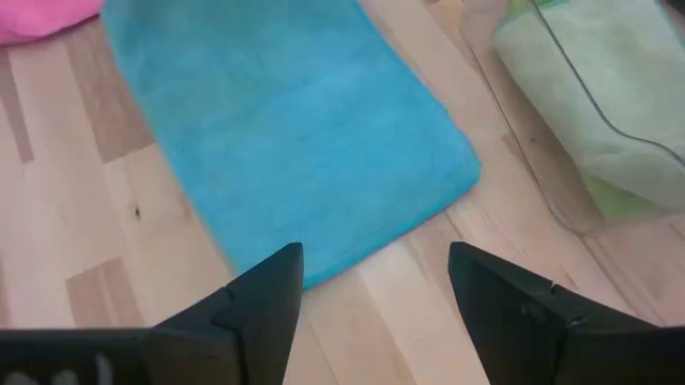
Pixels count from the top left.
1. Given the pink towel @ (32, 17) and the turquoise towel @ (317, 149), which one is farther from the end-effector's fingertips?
The pink towel.
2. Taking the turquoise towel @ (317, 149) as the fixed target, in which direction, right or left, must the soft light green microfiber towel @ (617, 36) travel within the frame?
Left.
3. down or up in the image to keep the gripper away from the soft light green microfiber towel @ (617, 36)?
Down.
